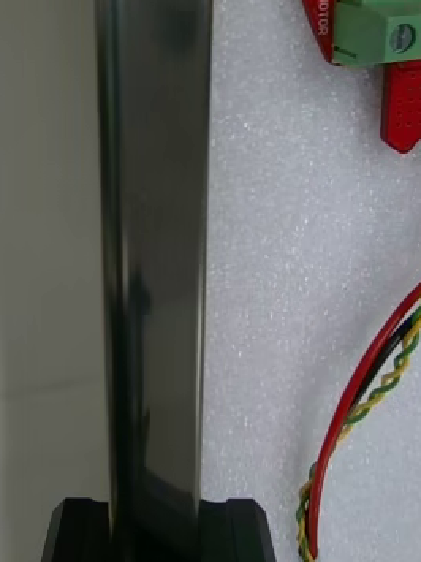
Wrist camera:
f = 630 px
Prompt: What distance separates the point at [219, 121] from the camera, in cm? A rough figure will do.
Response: ~14 centimetres

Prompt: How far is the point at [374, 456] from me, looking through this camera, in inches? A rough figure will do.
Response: ~8 inches

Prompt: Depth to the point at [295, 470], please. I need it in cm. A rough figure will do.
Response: ~19 centimetres

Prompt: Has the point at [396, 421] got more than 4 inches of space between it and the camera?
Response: yes

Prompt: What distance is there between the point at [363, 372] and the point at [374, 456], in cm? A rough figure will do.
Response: ~3 centimetres

